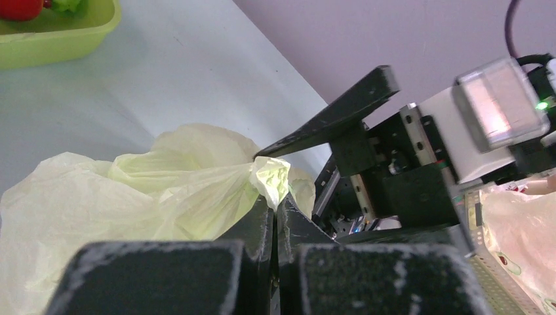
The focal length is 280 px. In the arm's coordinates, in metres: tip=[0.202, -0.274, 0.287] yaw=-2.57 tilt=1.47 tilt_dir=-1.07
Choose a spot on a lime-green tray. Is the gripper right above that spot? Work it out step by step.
Lime-green tray: at (58, 37)
Spot straight below the gripper: (152, 276)
Offset right in the image ~ -0.181 m
Offset up in the image ~ 0.236 m
Image right, in the arm's axes = (cos(yaw), sin(yaw)) = (cos(-2.57), sin(-2.57)) = (-0.841, -0.541)
Image up, in the arm's axes = (-sin(yaw), cos(yaw)) = (0.541, -0.841)
Move = offset right * image right + offset up * image up = -0.181 * (-0.841, -0.541) + 0.236 * (0.541, -0.841) = (0.280, -0.101) m
Target = tip + move = (0.202, -0.274) + (0.280, -0.101) = (0.482, -0.375) m
Distance to move = sqrt(0.280**2 + (-0.101)**2) = 0.298 m
Lined up (within 0.02 m)? 0.298 >= 0.02, so no
